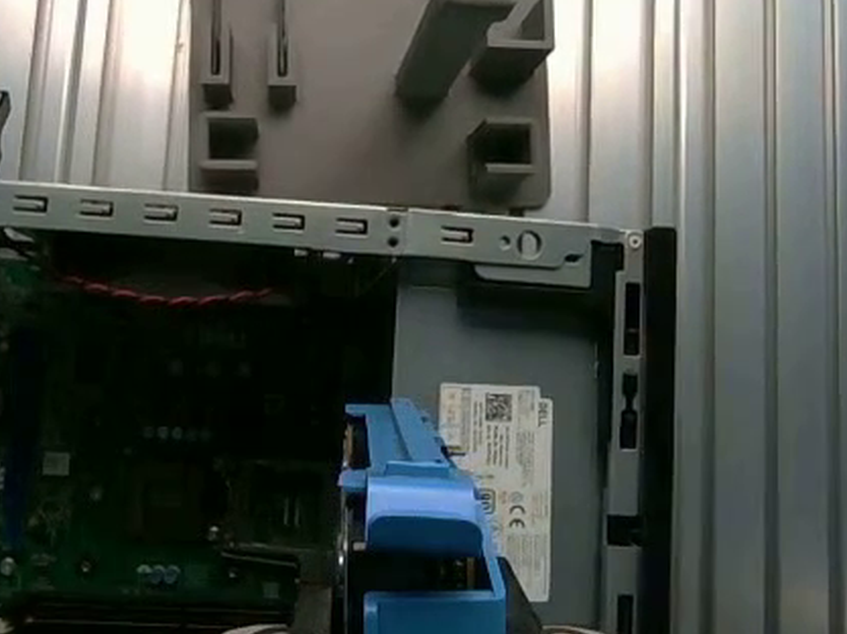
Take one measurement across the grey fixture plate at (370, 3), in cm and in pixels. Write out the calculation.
Physical size ≈ 20.3 cm
Edge pixels: (191, 18), (552, 23)
Size in pixels = √((552 - 191)² + (23 - 18)²) = 361 px
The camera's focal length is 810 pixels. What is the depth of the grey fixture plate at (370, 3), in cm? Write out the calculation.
Depth = focal length × physical size / size in pixels = 810 × 20.3 / 361 = 45.5 cm
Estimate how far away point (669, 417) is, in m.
0.289
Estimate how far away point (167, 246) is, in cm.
28.2
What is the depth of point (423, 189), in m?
0.459
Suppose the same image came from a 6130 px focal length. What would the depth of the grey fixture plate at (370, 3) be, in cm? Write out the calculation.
Depth = focal length × physical size / size in pixels = 6130 × 20.3 / 361 = 344.7 cm
